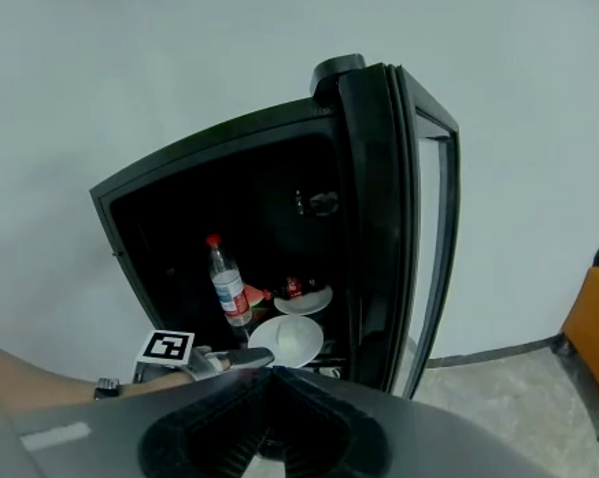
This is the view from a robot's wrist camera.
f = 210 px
* **point 266,136 depth (centimetres):** 19.1
* **dist point 443,192 to point 122,185 (centimetres):** 55.9
* **point 266,136 to point 389,210 straight line (centimetres):** 13.0
* **closer to viewer point 389,210 vs point 440,218:** point 389,210
* **point 443,192 z distance from camera (centimetres):** 39.4
* **larger camera distance point 122,185 or point 372,95:** point 122,185
